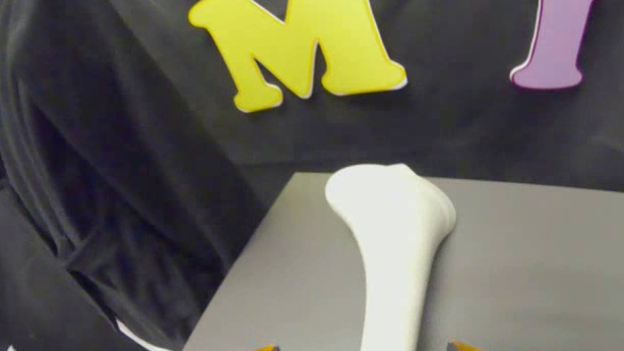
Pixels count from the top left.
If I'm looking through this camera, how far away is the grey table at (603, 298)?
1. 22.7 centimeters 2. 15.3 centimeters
2. 15.3 centimeters

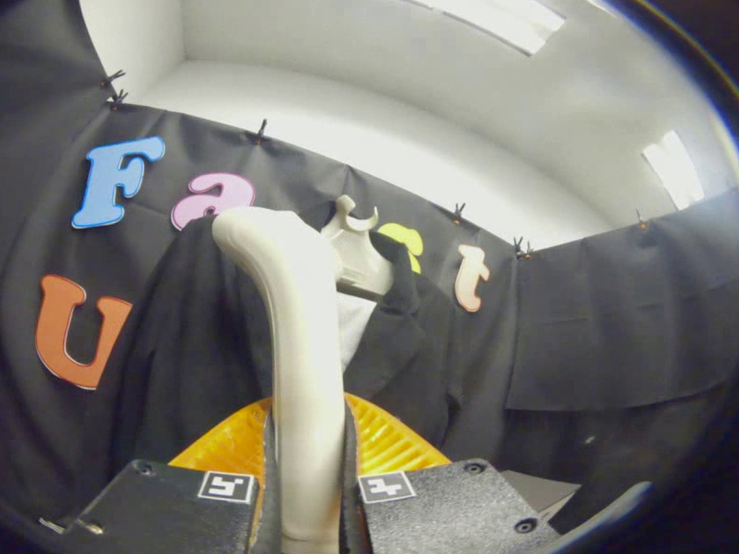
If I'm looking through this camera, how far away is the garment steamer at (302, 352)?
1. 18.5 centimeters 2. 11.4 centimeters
2. 11.4 centimeters

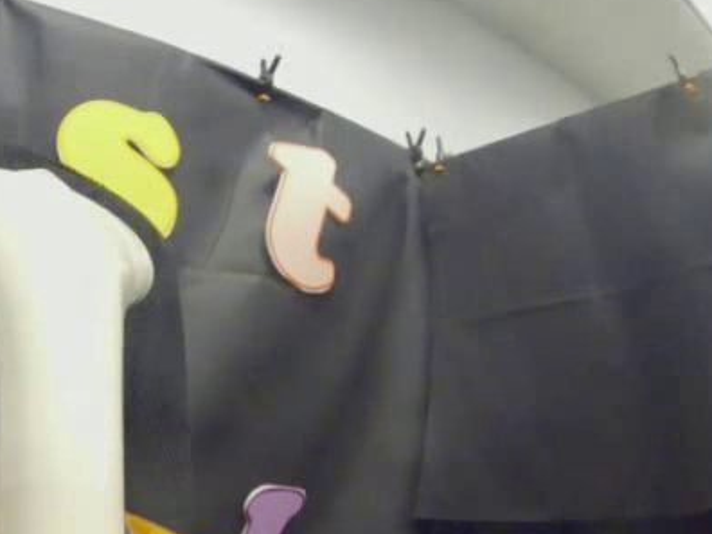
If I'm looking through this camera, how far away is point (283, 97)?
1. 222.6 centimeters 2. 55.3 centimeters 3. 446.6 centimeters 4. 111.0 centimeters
4. 111.0 centimeters

